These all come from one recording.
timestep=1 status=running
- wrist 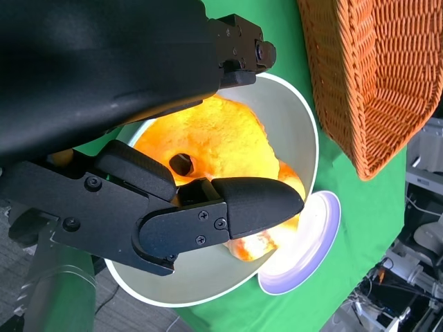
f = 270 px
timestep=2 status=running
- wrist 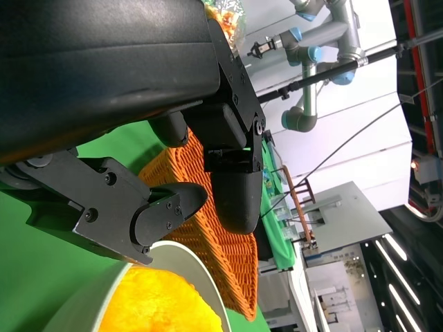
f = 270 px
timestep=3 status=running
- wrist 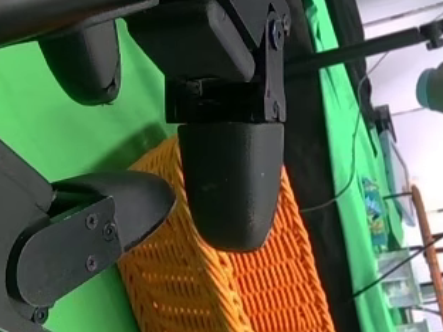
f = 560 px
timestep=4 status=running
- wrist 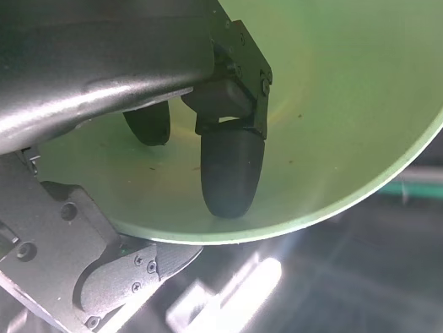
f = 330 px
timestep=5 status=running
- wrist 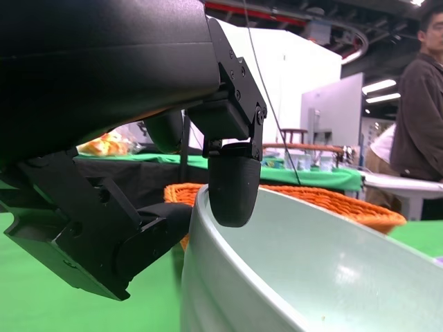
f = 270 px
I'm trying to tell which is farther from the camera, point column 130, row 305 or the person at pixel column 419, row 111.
The person at pixel column 419, row 111

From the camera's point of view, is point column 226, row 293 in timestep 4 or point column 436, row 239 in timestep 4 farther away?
Point column 226, row 293 in timestep 4

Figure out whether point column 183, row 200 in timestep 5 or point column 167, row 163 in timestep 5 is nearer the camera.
Point column 183, row 200 in timestep 5

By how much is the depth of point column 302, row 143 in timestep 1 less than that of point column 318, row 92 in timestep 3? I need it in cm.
60.5 cm

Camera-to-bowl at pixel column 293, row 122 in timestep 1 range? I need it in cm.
Approximately 24.9 cm

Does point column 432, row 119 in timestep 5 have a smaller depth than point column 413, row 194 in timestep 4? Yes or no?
Yes

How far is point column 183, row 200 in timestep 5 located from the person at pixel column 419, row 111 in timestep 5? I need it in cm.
Approximately 143.9 cm

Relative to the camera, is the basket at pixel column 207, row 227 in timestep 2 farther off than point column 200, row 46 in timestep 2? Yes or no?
Yes

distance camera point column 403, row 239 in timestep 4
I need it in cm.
Approximately 303.4 cm

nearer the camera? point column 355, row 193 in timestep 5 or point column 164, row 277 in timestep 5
Point column 164, row 277 in timestep 5

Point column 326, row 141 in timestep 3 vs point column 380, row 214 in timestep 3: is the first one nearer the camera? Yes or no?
Yes

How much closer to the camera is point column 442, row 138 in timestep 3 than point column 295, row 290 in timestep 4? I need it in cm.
140.6 cm

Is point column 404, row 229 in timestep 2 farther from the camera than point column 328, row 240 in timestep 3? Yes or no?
Yes

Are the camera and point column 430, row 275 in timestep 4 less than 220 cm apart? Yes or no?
No

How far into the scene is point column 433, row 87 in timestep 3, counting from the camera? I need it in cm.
Approximately 149.6 cm

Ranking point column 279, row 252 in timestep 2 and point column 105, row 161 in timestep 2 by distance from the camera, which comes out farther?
Point column 279, row 252 in timestep 2

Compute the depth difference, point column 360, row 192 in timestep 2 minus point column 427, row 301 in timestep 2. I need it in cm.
Approximately -302.7 cm

